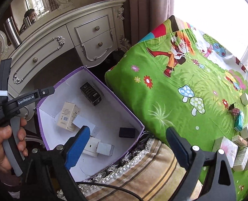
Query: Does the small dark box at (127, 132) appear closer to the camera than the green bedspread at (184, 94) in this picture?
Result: nope
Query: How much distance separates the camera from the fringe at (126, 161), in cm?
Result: 17.3 centimetres from the camera.
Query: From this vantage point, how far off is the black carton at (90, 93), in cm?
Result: I'd estimate 35.9 centimetres.
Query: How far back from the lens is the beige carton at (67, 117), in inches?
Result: Close to 12.1 inches.
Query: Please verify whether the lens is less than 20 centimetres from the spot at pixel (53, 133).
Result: nope
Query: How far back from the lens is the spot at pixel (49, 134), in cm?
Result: Roughly 27.3 centimetres from the viewpoint.
